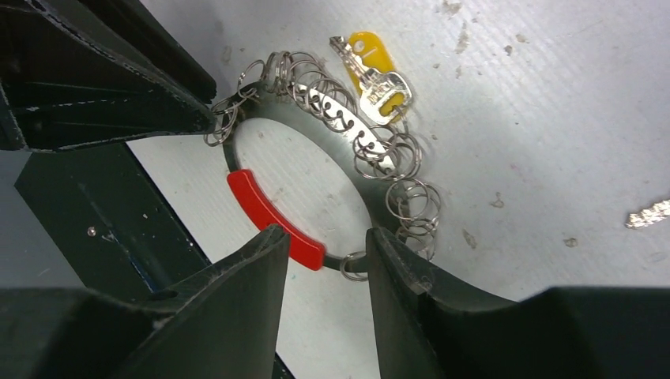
From where the picture was taken, pixel (231, 362) is about 6.9 centimeters away.
A straight line from pixel (231, 362) to pixel (587, 174) would be 16.5 centimeters long.
The range from the camera to pixel (92, 107) is 15.0 centimeters.
Relative to pixel (271, 318), pixel (581, 50) is further back by 3.4 centimeters.
